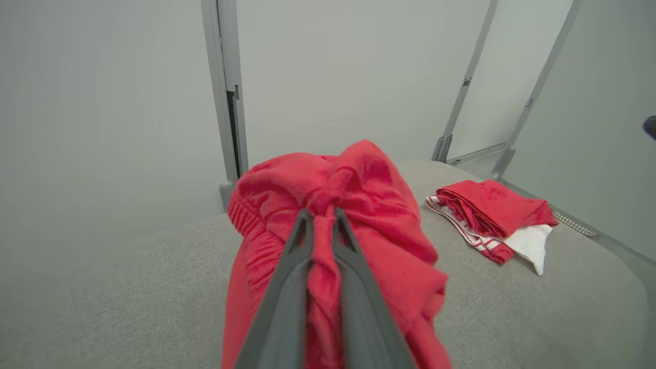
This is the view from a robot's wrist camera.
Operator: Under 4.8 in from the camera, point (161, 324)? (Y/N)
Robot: N.
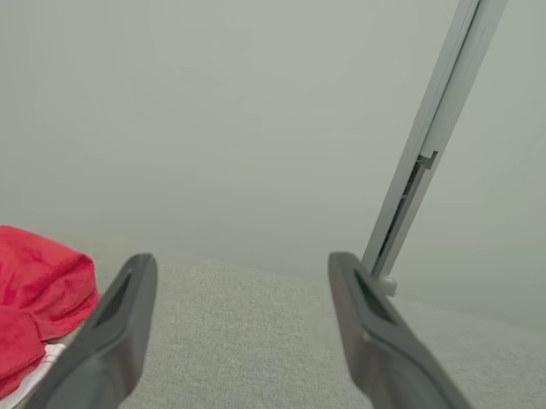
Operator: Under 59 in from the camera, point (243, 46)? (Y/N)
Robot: Y.
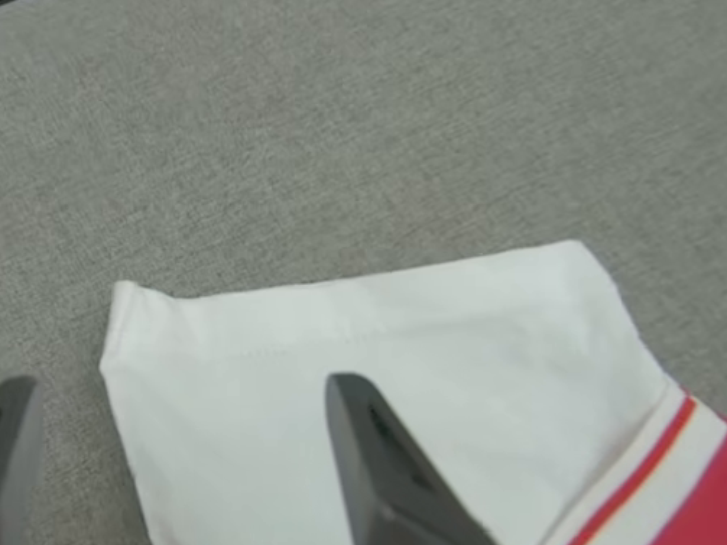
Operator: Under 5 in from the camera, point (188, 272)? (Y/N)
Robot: N.
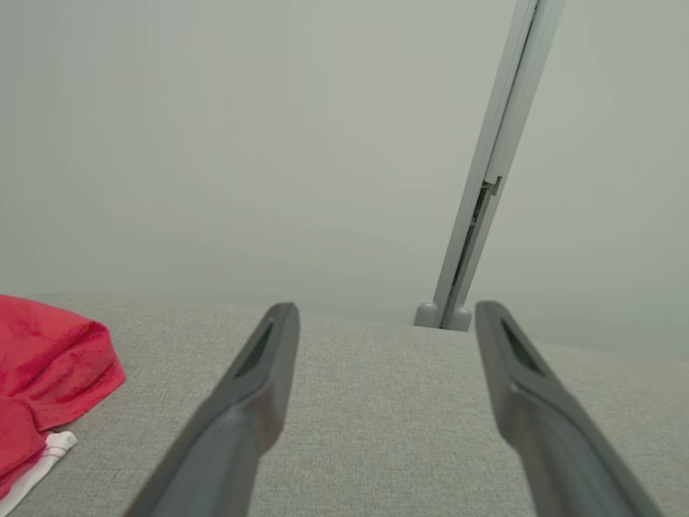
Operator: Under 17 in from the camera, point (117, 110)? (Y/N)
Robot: N.
